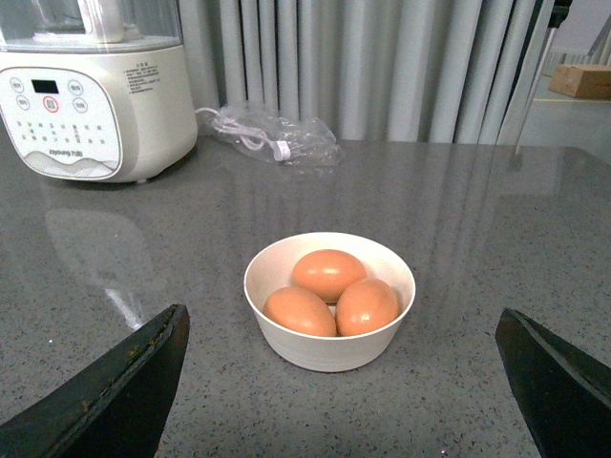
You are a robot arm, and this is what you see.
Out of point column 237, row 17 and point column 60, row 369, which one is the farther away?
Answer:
point column 237, row 17
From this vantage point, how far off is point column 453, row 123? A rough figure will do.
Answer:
around 69 cm
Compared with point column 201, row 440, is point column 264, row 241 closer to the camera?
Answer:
no
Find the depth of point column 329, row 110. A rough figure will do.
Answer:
around 70 cm
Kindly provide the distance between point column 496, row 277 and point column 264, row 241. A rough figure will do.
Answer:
around 22 cm
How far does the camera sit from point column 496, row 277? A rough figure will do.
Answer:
around 34 cm
